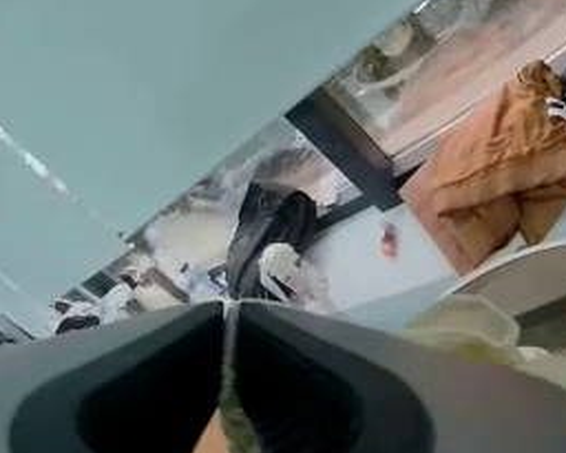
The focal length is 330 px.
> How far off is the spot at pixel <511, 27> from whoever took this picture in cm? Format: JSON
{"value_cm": 71}
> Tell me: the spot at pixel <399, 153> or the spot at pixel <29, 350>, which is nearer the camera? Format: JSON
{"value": "spot at pixel <29, 350>"}
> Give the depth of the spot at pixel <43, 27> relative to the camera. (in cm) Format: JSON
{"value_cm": 60}
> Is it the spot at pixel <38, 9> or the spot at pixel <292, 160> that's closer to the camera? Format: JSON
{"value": "spot at pixel <38, 9>"}
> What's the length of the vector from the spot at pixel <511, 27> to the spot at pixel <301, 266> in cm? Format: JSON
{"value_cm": 83}
